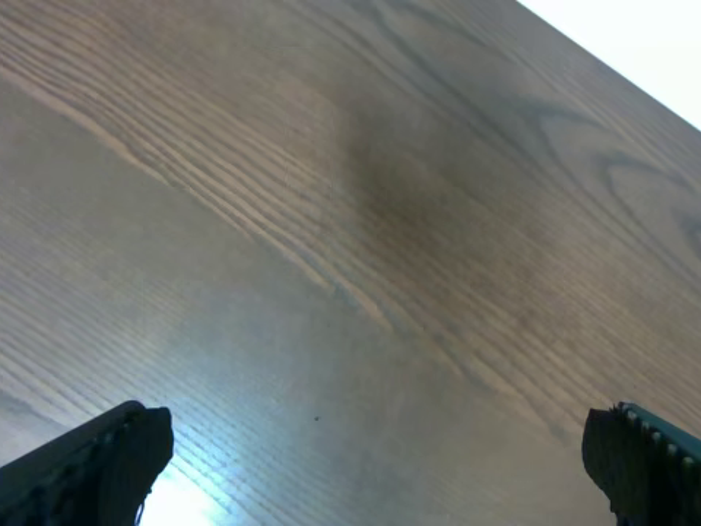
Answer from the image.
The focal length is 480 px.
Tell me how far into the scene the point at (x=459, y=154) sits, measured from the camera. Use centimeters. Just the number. 43.4
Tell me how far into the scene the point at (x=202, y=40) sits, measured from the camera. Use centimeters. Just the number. 42.6
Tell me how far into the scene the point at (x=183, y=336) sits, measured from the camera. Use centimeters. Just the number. 38.0
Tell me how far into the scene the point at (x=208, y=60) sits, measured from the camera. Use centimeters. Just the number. 42.3
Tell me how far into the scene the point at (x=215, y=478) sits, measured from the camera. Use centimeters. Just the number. 36.4
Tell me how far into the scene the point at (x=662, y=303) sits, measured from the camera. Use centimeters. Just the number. 43.1
